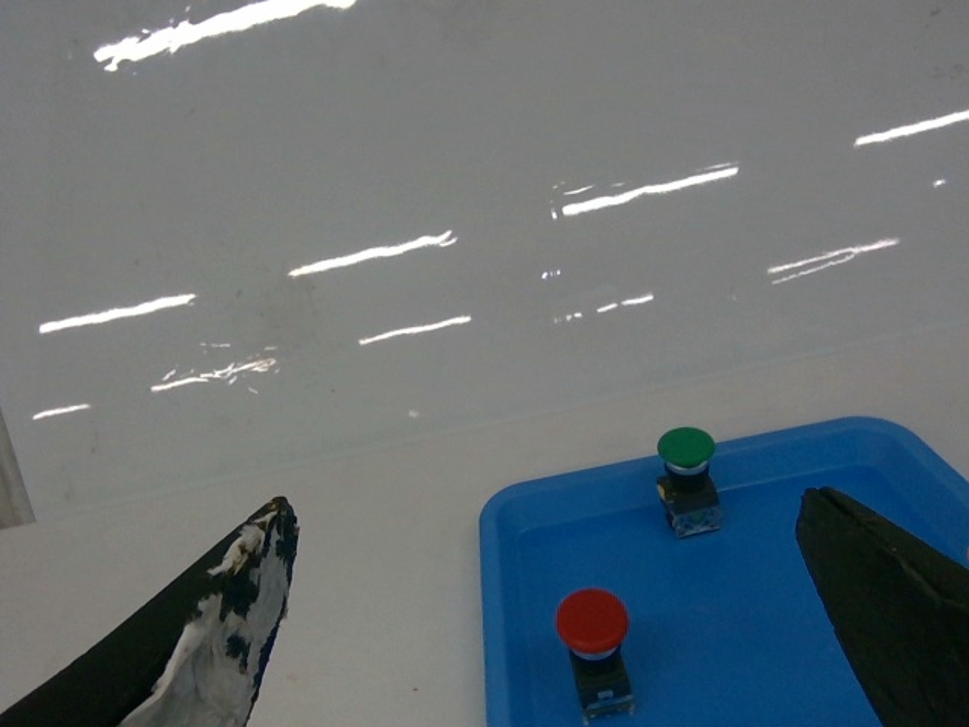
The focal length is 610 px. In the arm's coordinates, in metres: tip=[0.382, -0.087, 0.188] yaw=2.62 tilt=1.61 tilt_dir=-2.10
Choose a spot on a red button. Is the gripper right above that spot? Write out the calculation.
Red button: pixel (591, 644)
Spot straight below the gripper: below the image
Error right in the image ≈ -0.002 m
Error up in the image ≈ 0.126 m
Image right, in the arm's axes = (cos(yaw), sin(yaw)) = (cos(2.62), sin(2.62)) = (-0.867, 0.498)
Image up, in the arm's axes = (-sin(yaw), cos(yaw)) = (-0.498, -0.867)
Move = error right · image right + error up · image up = -0.002 · (-0.867, 0.498) + 0.126 · (-0.498, -0.867) = (-0.061, -0.110) m
Goal = tip + move = (0.382, -0.087) + (-0.061, -0.110) = (0.321, -0.197) m
Distance to move = √((-0.061)² + (-0.110)²) = 0.126 m
Lined up (within 0.02 m)? 0.126 ≥ 0.02, so no
